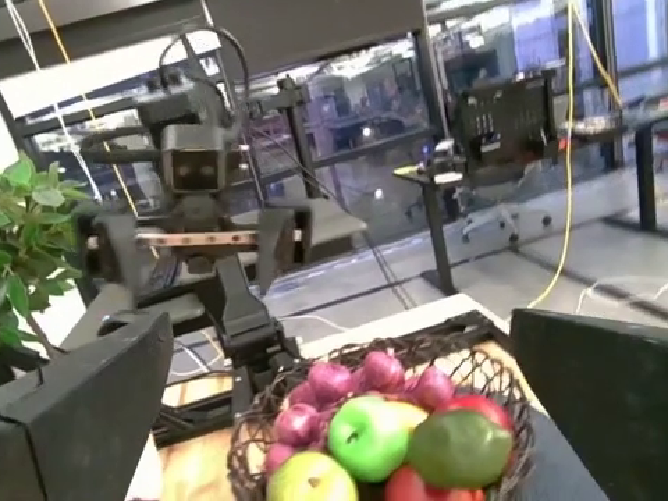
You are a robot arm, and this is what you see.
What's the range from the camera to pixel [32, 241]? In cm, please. Approx. 43 cm
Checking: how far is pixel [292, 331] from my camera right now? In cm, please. Approx. 288 cm
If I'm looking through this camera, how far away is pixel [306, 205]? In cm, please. Approx. 38 cm
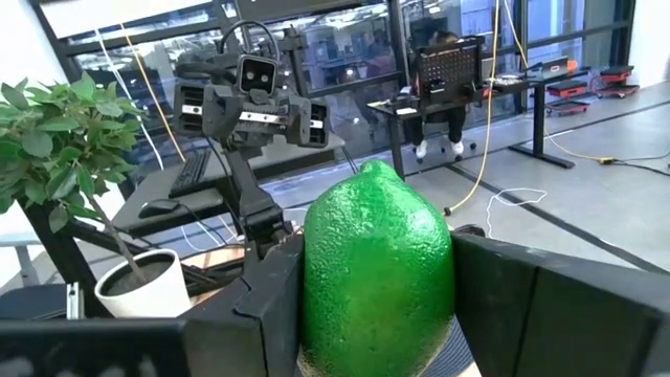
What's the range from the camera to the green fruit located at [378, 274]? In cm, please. Approx. 8 cm
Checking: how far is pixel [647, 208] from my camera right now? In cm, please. Approx. 210 cm
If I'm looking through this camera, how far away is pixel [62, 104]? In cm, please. Approx. 41 cm
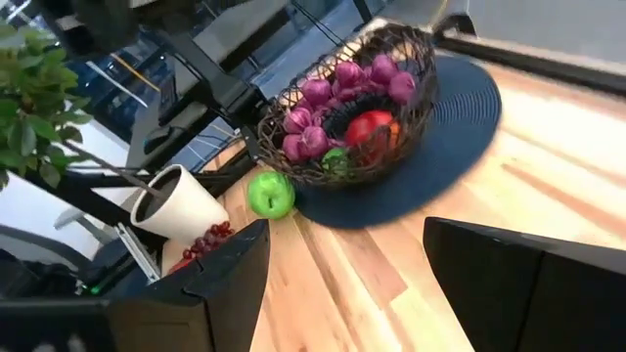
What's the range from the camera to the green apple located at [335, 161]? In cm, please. Approx. 41 cm
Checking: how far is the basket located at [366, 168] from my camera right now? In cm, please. Approx. 42 cm
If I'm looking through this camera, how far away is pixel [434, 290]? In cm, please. Approx. 34 cm
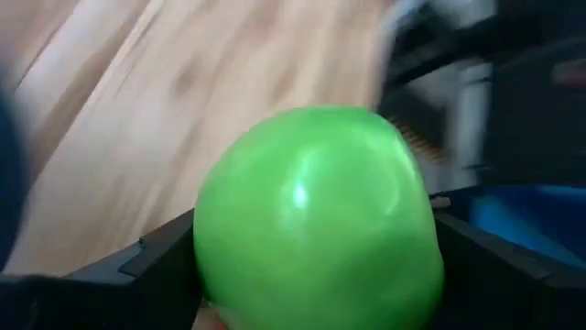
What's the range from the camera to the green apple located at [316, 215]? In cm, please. Approx. 7 cm
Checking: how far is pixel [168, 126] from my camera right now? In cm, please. Approx. 29 cm
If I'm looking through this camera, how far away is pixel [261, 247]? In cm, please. Approx. 8 cm
